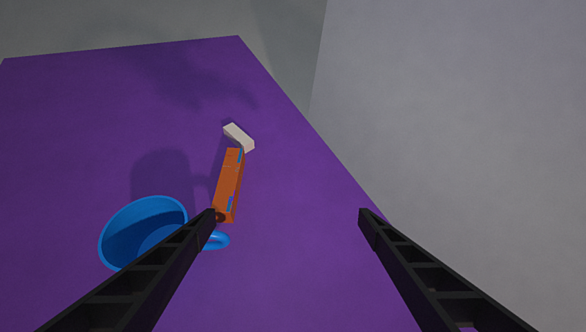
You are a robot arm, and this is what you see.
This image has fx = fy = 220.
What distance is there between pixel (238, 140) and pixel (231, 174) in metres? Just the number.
0.082

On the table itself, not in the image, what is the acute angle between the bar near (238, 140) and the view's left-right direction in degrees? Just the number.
45

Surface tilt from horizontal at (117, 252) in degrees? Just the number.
87

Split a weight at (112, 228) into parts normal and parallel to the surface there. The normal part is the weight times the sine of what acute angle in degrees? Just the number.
1

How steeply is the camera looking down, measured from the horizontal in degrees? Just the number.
51

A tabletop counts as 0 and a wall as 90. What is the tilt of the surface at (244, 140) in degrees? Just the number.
1

